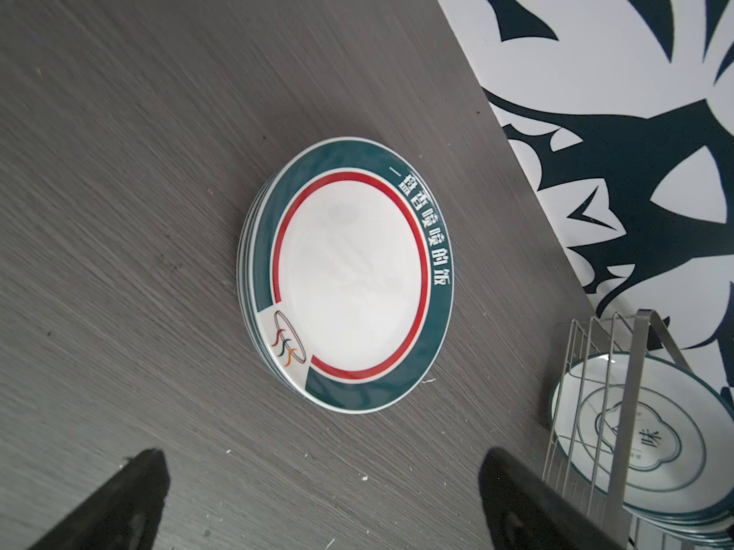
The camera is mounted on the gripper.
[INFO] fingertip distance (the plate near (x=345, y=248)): 205 mm
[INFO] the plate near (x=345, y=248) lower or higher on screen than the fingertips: higher
